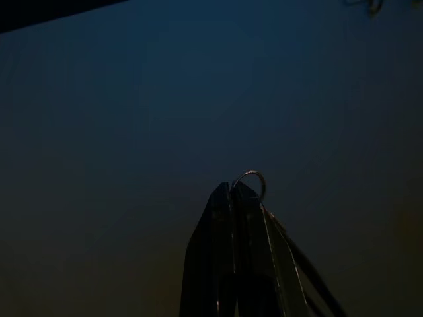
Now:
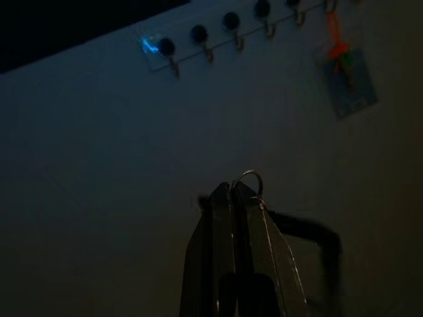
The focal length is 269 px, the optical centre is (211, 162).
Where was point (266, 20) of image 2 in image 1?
out of view
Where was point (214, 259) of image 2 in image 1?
on the gripper
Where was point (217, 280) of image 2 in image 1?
on the gripper
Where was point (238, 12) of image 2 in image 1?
out of view
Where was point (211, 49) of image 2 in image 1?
out of view
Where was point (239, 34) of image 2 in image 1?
out of view
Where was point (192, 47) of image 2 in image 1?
out of view
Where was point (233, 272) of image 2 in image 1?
on the gripper
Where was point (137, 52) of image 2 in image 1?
out of view
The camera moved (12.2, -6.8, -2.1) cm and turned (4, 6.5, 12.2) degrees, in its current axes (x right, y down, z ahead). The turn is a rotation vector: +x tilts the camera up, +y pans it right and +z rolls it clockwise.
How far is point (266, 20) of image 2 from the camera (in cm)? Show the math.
Match in image 1: out of view, so can't triangulate
Depth by eye ≈ 33.6 cm
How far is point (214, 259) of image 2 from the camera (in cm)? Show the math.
Match in image 1: it moves with the camera, so can't triangulate
Depth by eye ≈ 7.4 cm
